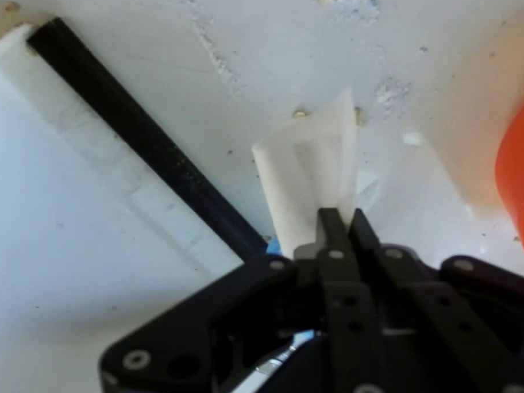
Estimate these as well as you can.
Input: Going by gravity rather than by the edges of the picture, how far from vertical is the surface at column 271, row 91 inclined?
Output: 90 deg
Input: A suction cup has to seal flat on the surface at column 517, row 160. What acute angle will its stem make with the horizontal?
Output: 11 deg
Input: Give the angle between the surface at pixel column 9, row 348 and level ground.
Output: 60 deg
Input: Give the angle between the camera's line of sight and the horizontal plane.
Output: 59 deg
